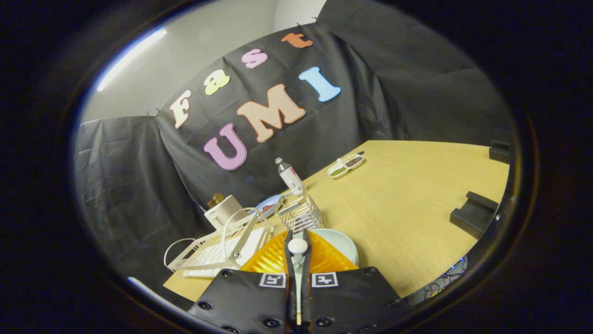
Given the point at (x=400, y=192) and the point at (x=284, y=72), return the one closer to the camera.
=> the point at (x=400, y=192)
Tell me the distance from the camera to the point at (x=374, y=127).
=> around 79 centimeters
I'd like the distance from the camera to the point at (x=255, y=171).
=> around 99 centimeters
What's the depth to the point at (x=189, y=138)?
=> around 91 centimeters
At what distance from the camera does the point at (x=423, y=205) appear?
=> around 19 centimeters
